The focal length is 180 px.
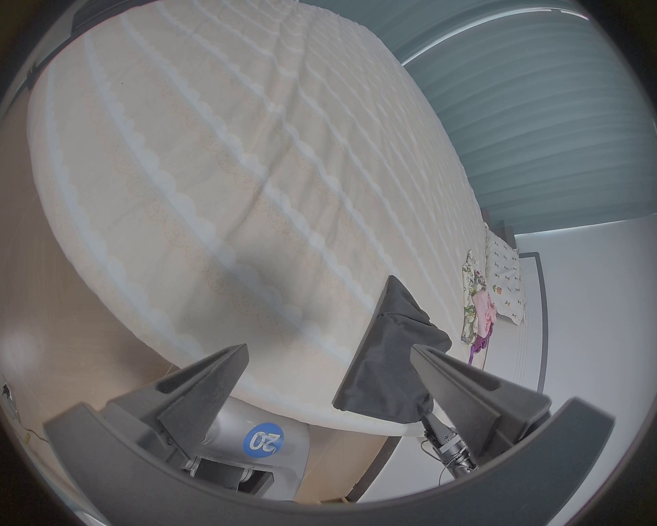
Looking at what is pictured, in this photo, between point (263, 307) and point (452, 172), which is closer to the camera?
point (263, 307)

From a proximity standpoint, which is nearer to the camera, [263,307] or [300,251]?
[263,307]

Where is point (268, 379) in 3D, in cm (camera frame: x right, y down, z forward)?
(-5.6, 11.0, 14.4)

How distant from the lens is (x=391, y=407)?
22.2cm

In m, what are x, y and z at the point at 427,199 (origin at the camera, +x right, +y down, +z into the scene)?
(0.250, -0.160, 0.396)

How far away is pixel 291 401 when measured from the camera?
155 millimetres

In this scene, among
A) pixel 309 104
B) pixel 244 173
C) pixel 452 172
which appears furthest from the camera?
pixel 452 172

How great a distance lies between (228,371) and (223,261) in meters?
0.092

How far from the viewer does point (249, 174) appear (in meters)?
0.151

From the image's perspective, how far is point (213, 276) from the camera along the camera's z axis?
128mm

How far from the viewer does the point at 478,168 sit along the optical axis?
1.085 metres

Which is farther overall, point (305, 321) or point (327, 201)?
point (327, 201)

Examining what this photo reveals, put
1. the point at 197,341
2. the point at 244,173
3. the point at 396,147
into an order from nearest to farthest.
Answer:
the point at 197,341 < the point at 244,173 < the point at 396,147

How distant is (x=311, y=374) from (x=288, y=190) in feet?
0.642

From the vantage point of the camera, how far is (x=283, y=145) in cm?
17.4

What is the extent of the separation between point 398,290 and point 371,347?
0.309 feet

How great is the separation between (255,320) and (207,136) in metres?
0.180

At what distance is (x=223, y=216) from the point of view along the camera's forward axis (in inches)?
5.35

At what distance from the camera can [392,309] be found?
231mm

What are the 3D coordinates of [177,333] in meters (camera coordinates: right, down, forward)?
(-0.116, 0.054, 0.107)

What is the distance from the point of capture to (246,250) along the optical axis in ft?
0.481

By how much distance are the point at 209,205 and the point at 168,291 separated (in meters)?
0.077

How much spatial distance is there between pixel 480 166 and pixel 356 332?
1729 mm
